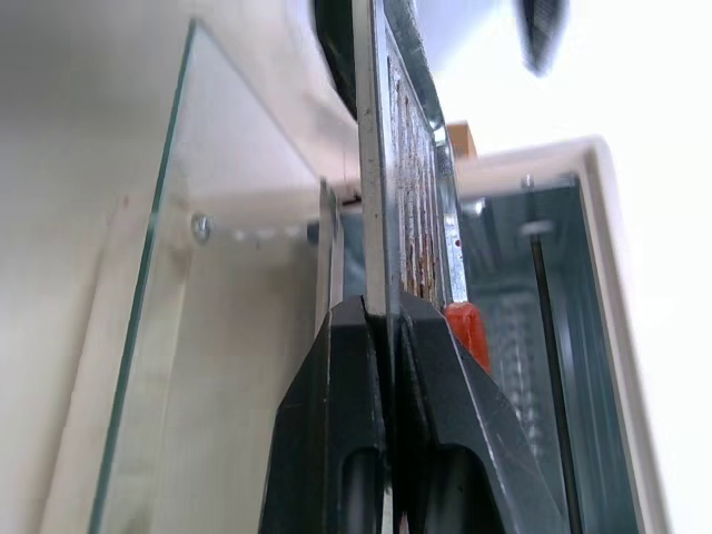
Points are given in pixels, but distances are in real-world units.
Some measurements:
- Measure how far the spot at (324,346) and the spot at (533,152) are from each other.
- About 22 centimeters
- Looking at this photo, would you say the spot at (533,152) is nearer to the camera than the spot at (265,80)? (Y/N)
- Y
- Which one is more in the foreground, the spot at (324,346) or the spot at (603,174)?
- The spot at (324,346)
- Is the spot at (101,227) less than 8.9 centimeters away from where the picture was taken? (Y/N)
- N
